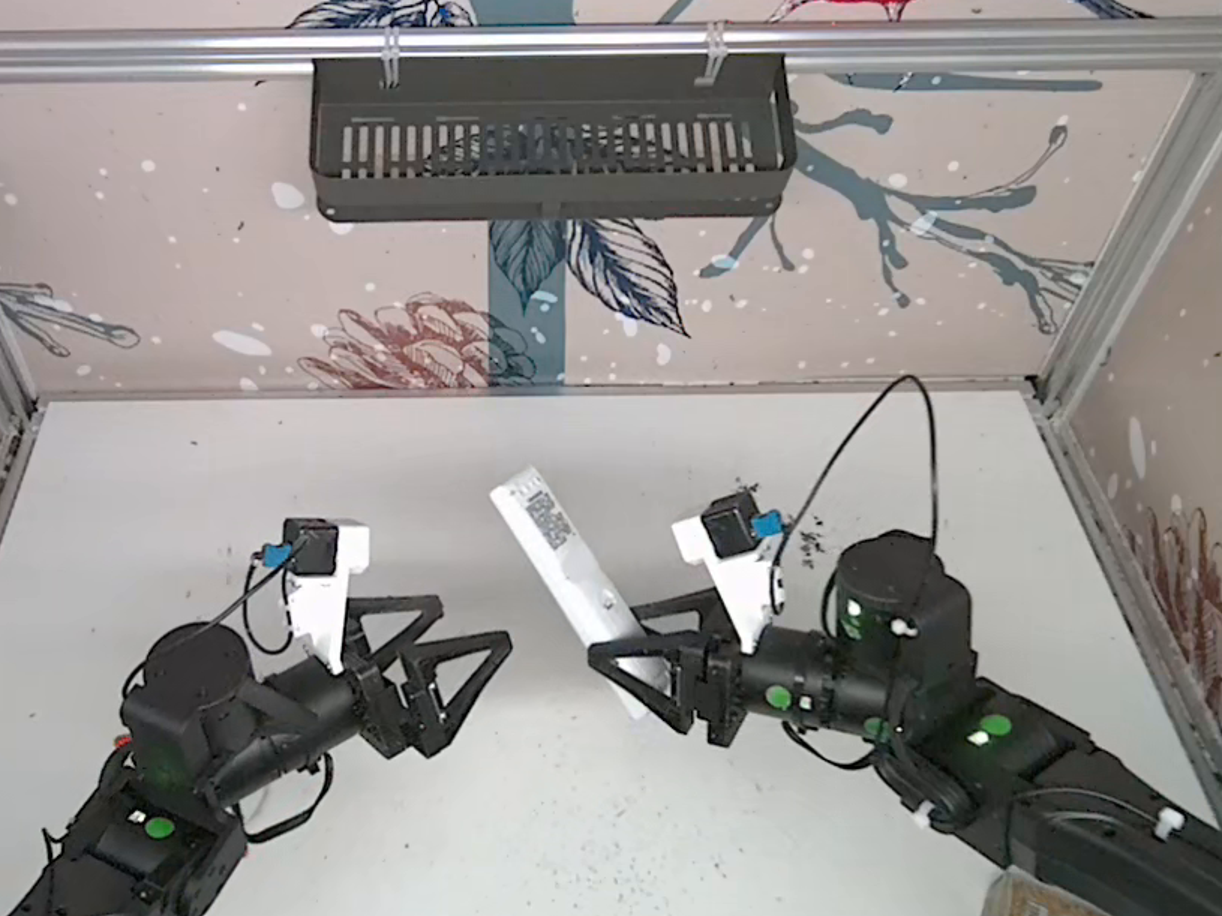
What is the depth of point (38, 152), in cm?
106.2
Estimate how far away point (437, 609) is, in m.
0.78
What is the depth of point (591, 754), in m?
0.96
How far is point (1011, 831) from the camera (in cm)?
56.2
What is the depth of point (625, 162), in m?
1.10
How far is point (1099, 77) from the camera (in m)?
1.00
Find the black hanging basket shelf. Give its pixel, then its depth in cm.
(393, 140), 97.7 cm
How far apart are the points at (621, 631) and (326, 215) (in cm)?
45.8
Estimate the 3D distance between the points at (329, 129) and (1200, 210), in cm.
82.2
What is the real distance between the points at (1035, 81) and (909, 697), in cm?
70.0
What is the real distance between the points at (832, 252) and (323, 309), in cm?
56.1
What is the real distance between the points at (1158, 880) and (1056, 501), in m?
0.73
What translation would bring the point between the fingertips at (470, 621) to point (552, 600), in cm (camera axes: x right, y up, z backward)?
5.5, 1.5, 0.6
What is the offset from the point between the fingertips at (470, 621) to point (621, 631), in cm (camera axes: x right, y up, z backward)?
10.2, -0.7, 0.0
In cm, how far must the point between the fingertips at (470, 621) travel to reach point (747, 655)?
18.3
